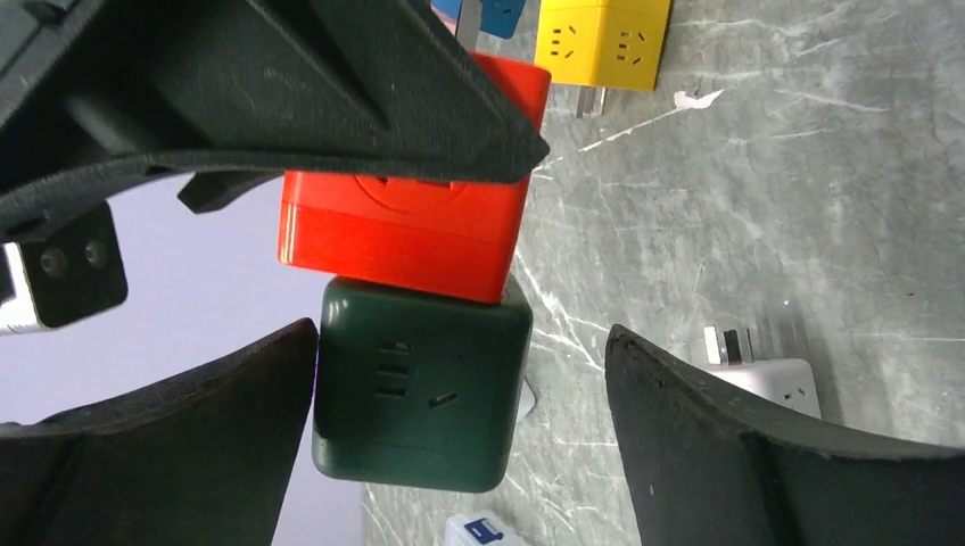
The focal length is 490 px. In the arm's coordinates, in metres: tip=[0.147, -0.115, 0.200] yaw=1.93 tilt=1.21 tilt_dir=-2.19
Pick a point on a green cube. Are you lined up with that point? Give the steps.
Green cube: at (420, 352)
Spot straight below the gripper: (461, 333)
Gap right in the image ≈ 0.012 m (measured parallel to the ground, though from here the point appears left of the landing spot)
Gap up in the image ≈ -0.001 m
Image right, in the arm's axes = (cos(yaw), sin(yaw)) = (cos(1.93), sin(1.93)) = (-0.352, 0.936)
Image up, in the arm's axes = (-sin(yaw), cos(yaw)) = (-0.936, -0.352)
Move = gap right × image right + gap up × image up = 0.012 × (-0.352, 0.936) + (-0.001) × (-0.936, -0.352) = (-0.003, 0.012) m
Target = tip + move = (0.147, -0.115) + (-0.003, 0.012) = (0.144, -0.103) m
Length of the move = √((-0.003)² + 0.012²) = 0.012 m
Lined up (within 0.02 m)? 0.012 < 0.02, so yes
